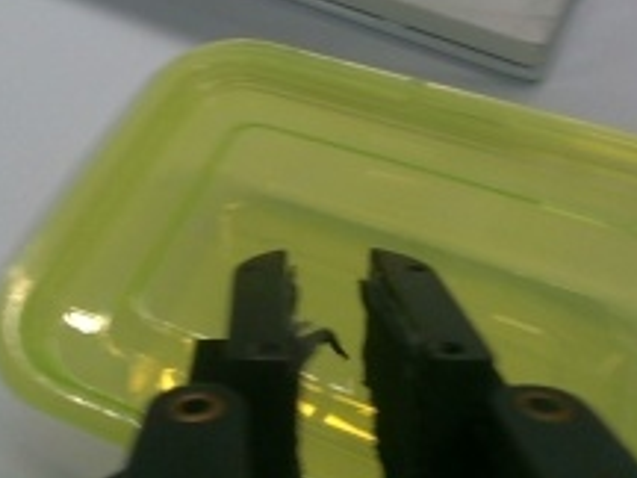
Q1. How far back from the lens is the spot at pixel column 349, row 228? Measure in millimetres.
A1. 201

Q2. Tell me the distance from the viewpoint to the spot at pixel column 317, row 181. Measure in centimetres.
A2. 21.2

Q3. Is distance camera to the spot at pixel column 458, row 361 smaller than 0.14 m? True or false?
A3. true

